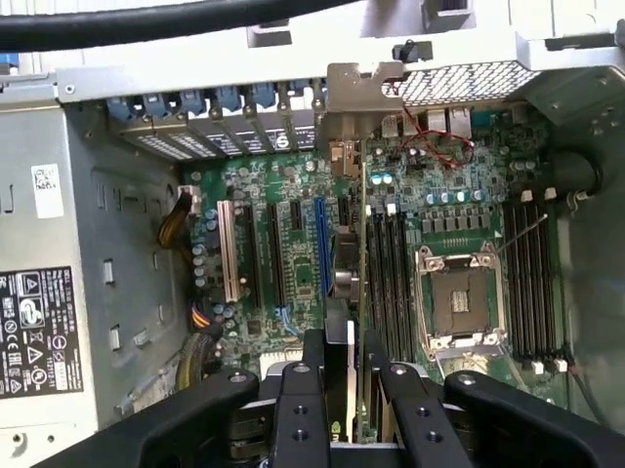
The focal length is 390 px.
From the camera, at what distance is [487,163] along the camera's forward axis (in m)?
0.335

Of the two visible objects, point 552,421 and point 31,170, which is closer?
point 552,421

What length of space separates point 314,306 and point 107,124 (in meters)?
0.211

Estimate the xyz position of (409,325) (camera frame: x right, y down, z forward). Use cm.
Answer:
(8.5, 7.6, 33.4)

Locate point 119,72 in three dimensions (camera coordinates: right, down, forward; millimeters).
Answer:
(-92, -80, 183)

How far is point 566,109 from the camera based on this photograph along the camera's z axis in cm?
26.0

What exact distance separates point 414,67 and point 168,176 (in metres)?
0.217

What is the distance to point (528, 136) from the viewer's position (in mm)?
334

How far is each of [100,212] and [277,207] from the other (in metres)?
0.152

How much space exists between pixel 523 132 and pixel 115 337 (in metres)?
0.353

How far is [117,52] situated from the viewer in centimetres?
35.4

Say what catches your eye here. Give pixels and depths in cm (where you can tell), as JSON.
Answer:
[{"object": "motherboard", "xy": [298, 190], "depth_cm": 33.8}, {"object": "memory sticks", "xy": [391, 273], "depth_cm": 33.3}, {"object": "bracket", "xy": [363, 97]}]

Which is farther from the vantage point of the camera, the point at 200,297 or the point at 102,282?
the point at 200,297

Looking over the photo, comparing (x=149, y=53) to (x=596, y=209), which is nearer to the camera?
(x=596, y=209)

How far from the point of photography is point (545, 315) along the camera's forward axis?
335 millimetres

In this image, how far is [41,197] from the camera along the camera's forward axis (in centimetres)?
18.9

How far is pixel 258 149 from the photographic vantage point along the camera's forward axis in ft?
1.040

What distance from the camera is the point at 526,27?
0.354 metres
